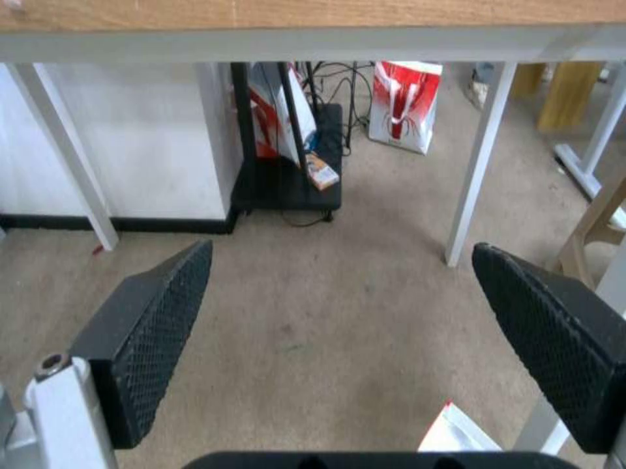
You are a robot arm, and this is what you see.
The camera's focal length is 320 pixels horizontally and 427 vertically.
* **depth of point (390, 301):** 97.9 cm
* **point (141, 226) range from camera:** 117.2 cm
* **point (106, 32) vs point (64, 206) nearer camera:** Point (106, 32)
* **point (513, 166) camera distance:** 143.3 cm
